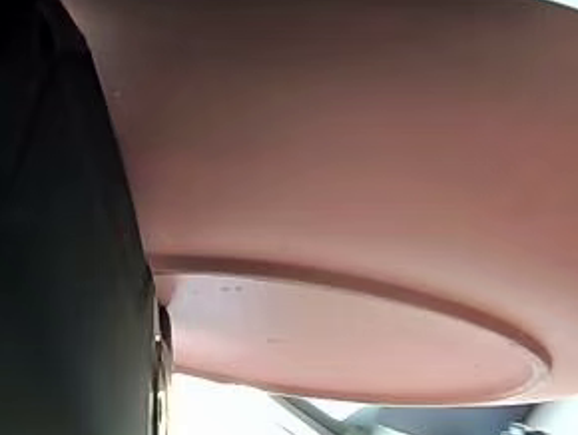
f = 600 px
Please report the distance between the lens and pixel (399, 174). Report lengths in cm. 8.1 centimetres
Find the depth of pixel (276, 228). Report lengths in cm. 8.1 centimetres
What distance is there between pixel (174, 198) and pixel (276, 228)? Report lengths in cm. 1.4 centimetres
